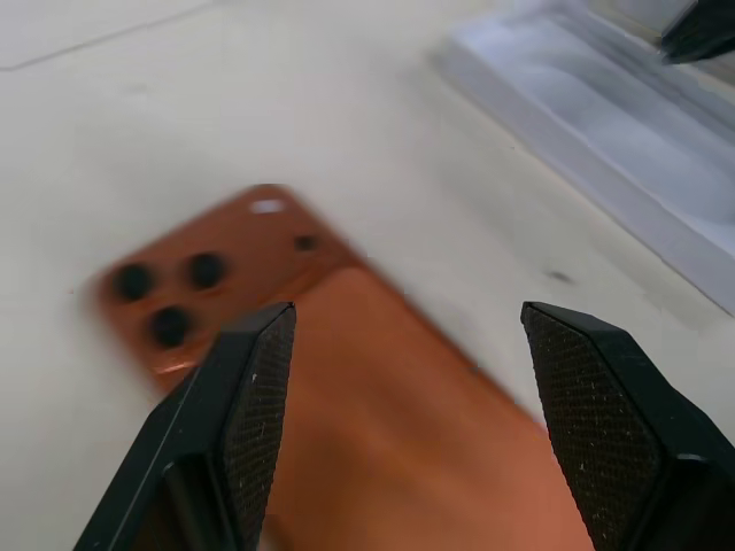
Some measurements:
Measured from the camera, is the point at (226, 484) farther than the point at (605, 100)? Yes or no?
No.

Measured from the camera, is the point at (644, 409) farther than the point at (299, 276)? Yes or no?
No.

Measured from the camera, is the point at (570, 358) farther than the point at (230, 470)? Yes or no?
Yes.

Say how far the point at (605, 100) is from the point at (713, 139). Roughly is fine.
6 cm.

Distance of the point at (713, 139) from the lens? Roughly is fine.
23 cm.

